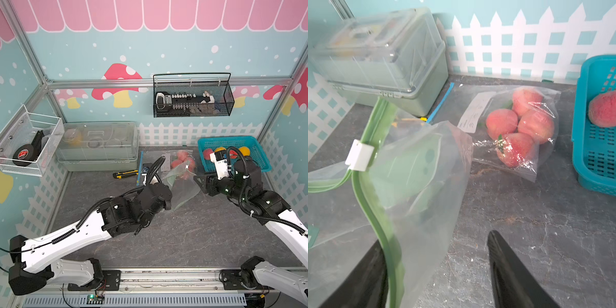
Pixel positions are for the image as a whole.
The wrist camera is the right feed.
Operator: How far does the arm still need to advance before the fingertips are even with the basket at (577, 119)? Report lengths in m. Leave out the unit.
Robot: 0.229
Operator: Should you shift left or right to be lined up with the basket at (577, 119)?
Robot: right
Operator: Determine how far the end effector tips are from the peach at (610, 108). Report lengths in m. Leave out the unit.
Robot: 0.428
